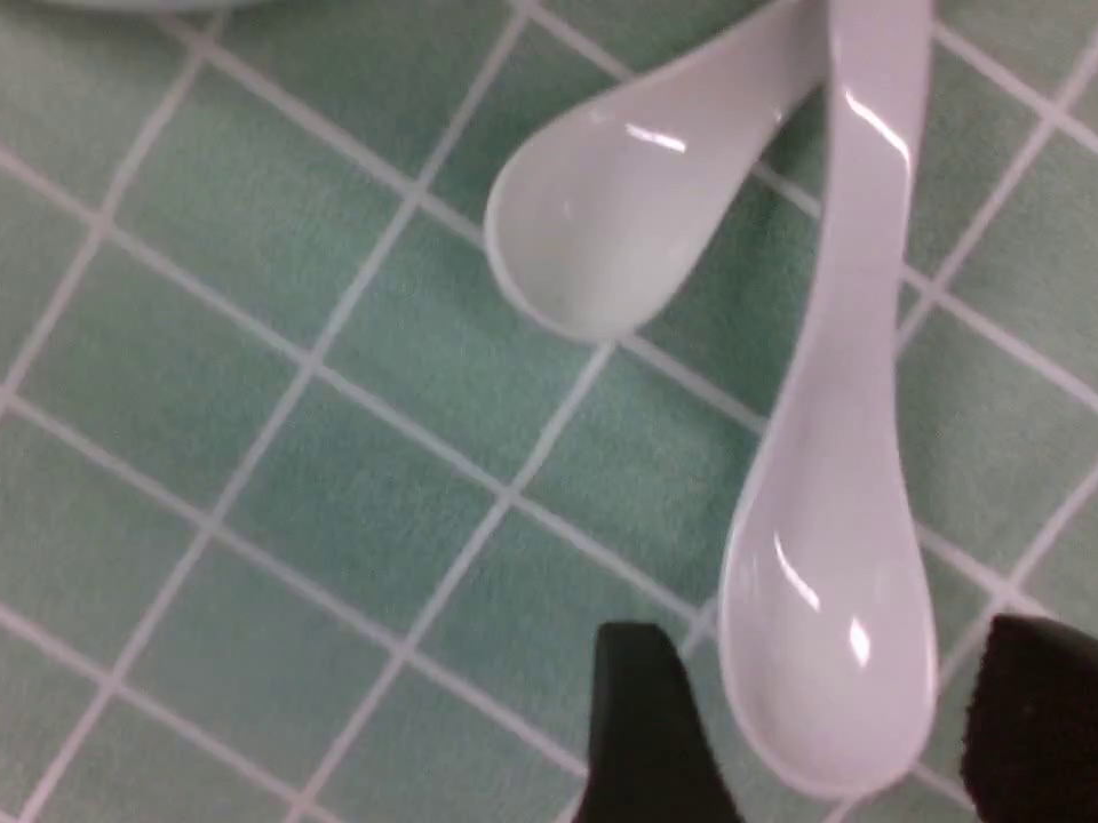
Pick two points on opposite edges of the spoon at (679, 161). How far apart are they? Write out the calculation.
Actual size ≈ 3.2 cm
Opposite edges: (589, 100), (732, 197)
Size in the image = √((732 − 589)² + (197 − 100)²) = 173 px
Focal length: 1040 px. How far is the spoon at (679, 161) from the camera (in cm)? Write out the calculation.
Distance = focal length × actual size ÷ size in the image = 1040 × 3.2 ÷ 173 = 19.2 cm
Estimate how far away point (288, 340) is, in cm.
20.7
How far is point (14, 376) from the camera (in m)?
0.21
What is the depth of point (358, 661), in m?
0.22
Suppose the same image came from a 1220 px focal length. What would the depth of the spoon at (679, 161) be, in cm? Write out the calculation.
Distance = focal length × actual size ÷ size in the image = 1220 × 3.2 ÷ 173 = 22.6 cm
